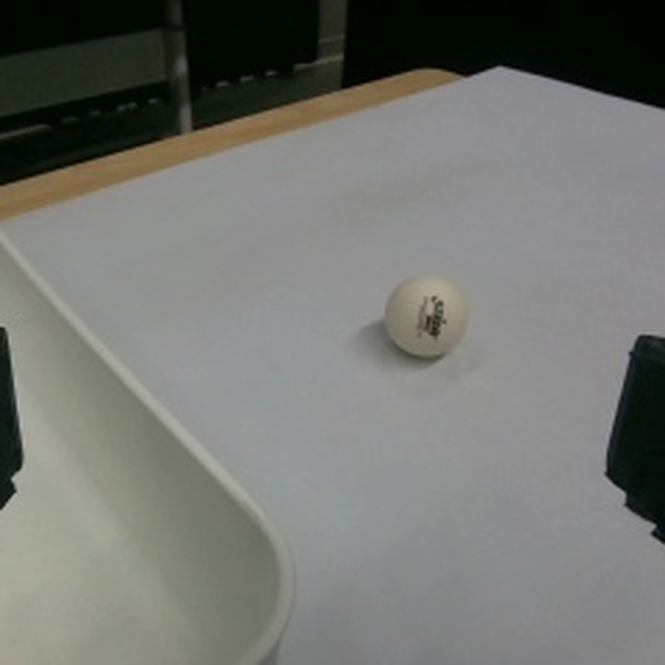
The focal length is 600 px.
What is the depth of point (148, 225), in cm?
40.5
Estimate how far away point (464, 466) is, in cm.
25.0
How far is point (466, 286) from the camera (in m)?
0.351
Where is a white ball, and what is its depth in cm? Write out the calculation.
Location: (428, 317)
Edge pixels: (386, 315), (466, 315)
Apparent size = 466 - 386 = 80 px
Actual size ≈ 3.7 cm
Distance = focal length · actual size / apparent size = 600 · 3.7 / 80 = 27.8 cm
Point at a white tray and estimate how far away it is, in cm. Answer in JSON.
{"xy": [128, 572], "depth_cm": 21.4}
